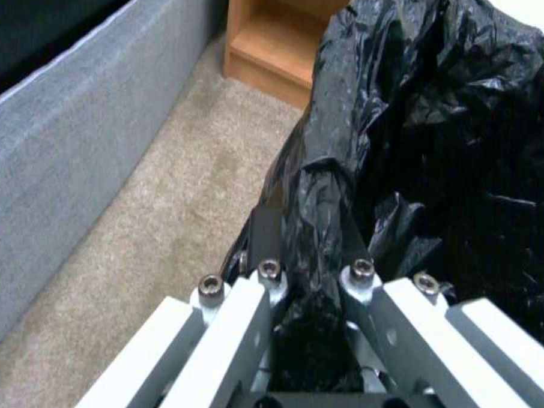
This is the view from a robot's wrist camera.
3D dist the bag at (438,135) to the surface at (292,362): 15 cm.
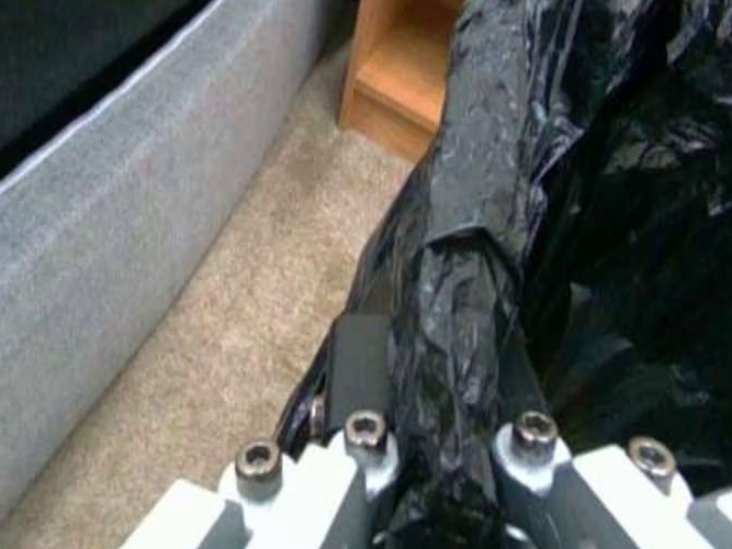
3D dist the black bag at (675,187) to the surface at (569,158): 5 cm.
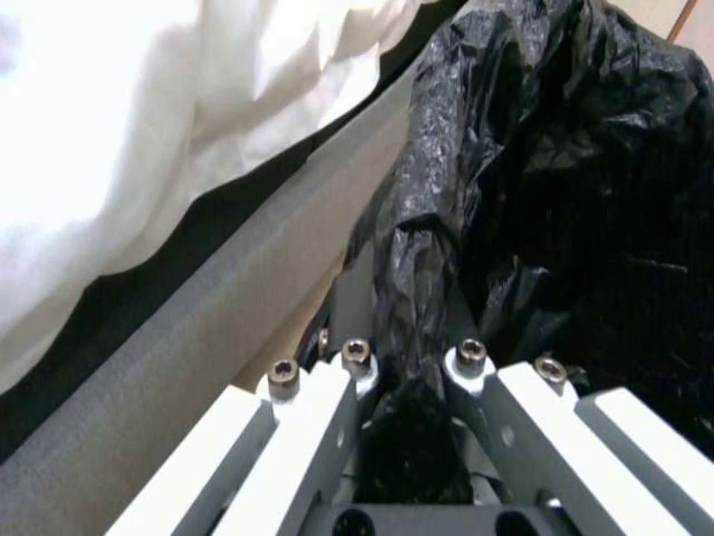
3D dist the crinkly black bag at (580,187) to the surface at (629,167): 2 cm.
